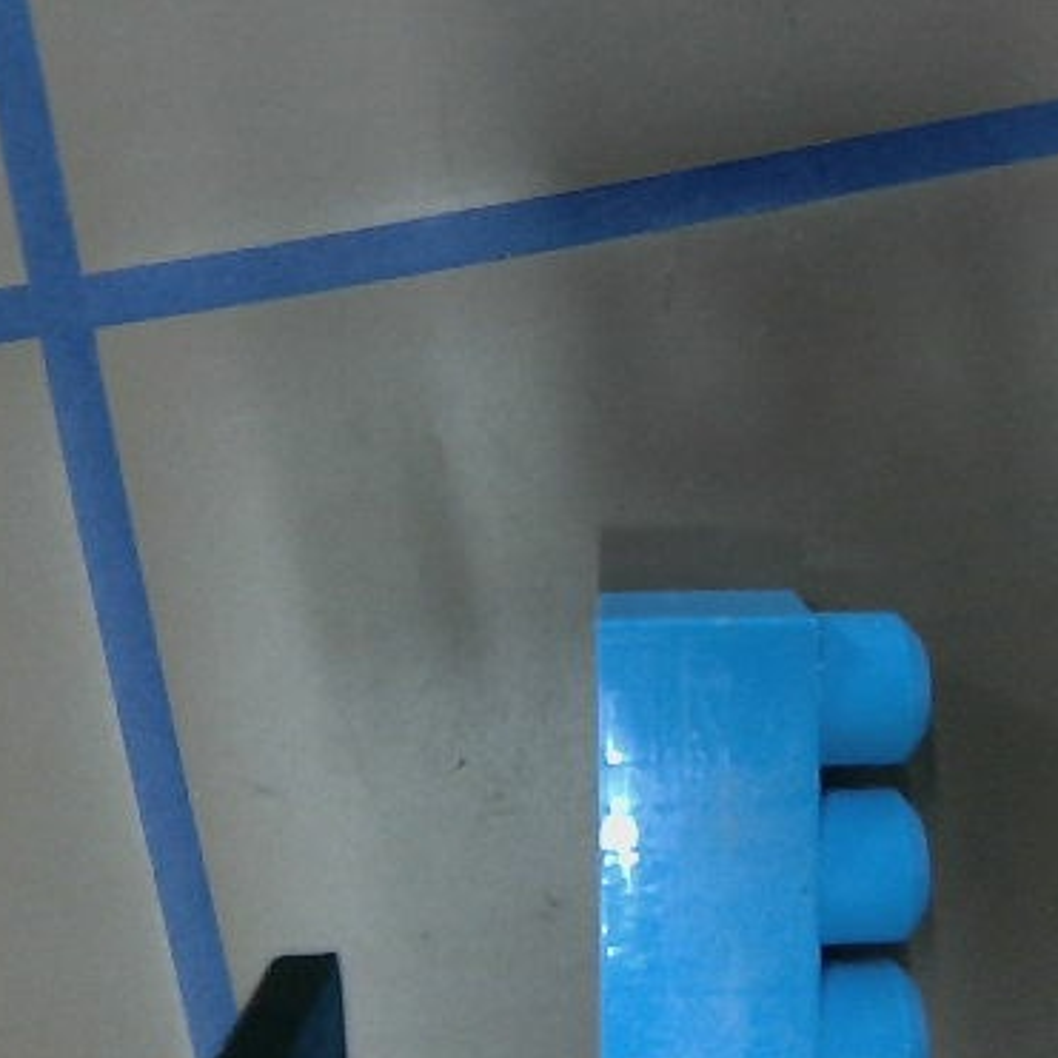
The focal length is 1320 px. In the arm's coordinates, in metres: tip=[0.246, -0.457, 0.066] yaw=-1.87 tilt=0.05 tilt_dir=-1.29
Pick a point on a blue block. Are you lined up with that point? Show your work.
Blue block: pixel (720, 908)
Going straight down, the gripper lands at: (728, 862)
Offset right in the picture ≈ -0.001 m
Offset up in the picture ≈ -0.007 m
Picture right, in the arm's axes = (cos(yaw), sin(yaw)) = (cos(-1.87), sin(-1.87)) = (-0.295, -0.956)
Picture up, in the arm's axes = (-sin(yaw), cos(yaw)) = (0.956, -0.295)
Move = offset right * picture right + offset up * picture up = -0.001 * (-0.295, -0.956) + (-0.007) * (0.956, -0.295) = (-0.006, 0.003) m
Goal = tip + move = (0.246, -0.457) + (-0.006, 0.003) = (0.240, -0.454) m
Distance to move = sqrt((-0.006)^2 + 0.003^2) = 0.007 m
Lined up (within 0.02 m)? 0.007 < 0.02, so yes
